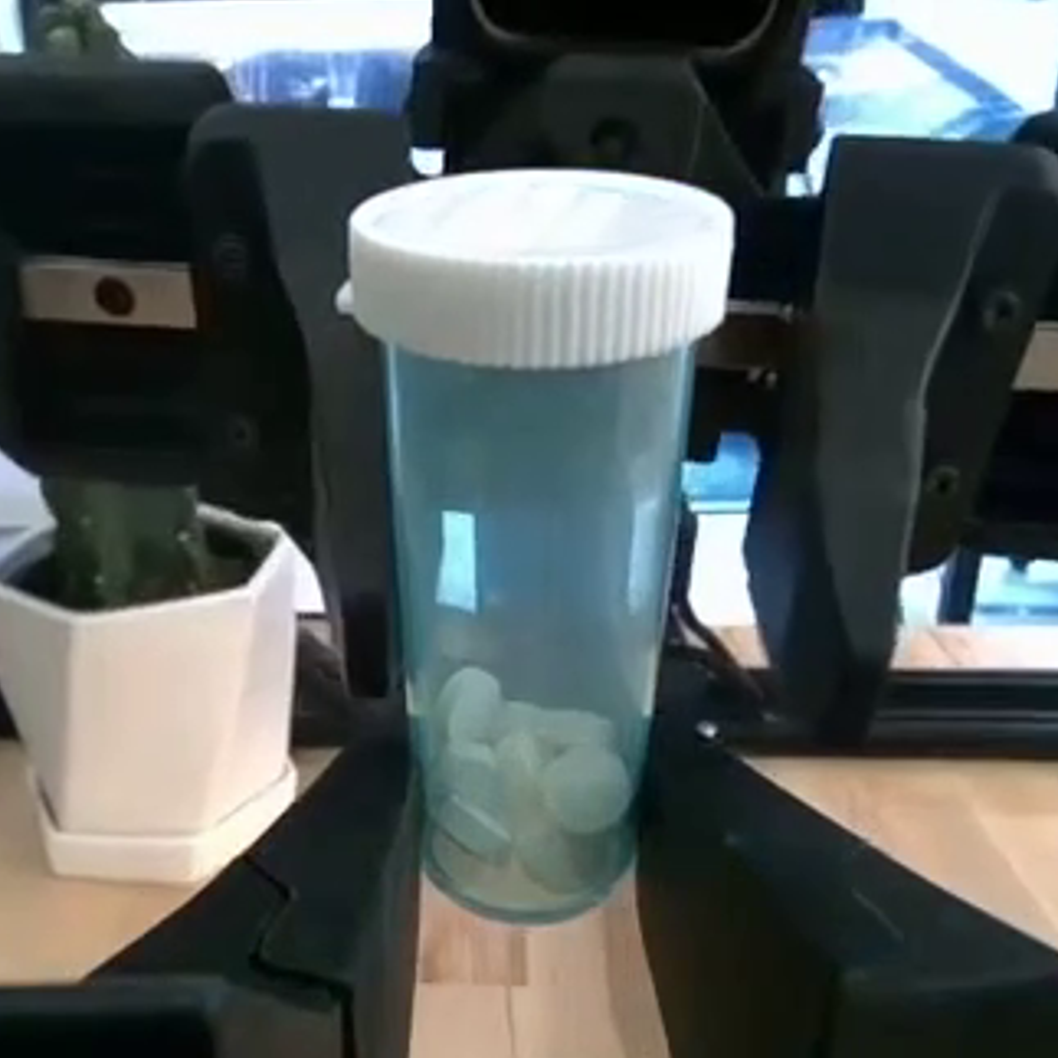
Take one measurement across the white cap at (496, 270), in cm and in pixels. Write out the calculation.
True size ≈ 2.7 cm
Edges: (352, 270), (728, 270)
Apparent size = 728 - 352 = 376 px
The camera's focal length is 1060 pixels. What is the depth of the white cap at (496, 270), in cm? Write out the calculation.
Depth = focal length * true size / apparent size = 1060 * 2.7 / 376 = 7.6 cm
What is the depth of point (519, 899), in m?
0.098
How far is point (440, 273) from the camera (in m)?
0.072
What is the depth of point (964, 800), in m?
0.535
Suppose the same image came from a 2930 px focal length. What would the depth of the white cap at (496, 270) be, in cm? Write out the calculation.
Depth = focal length * true size / apparent size = 2930 * 2.7 / 376 = 21.0 cm
